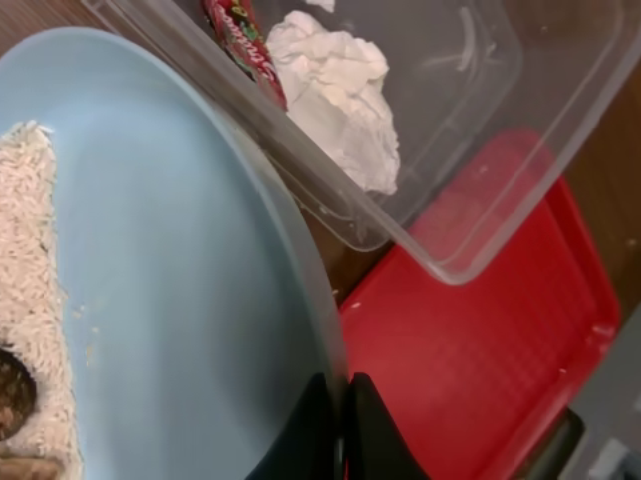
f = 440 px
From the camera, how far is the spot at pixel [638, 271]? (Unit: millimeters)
Looks like 457 mm.
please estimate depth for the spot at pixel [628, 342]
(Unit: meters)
About 0.459 m from the camera.
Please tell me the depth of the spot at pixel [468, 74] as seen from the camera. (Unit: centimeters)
Looks like 29.0 cm.
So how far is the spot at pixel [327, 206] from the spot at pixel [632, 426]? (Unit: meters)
~0.399 m
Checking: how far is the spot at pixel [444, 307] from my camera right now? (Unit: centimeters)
It's 34.2 cm away.
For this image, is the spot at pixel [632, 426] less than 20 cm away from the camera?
no
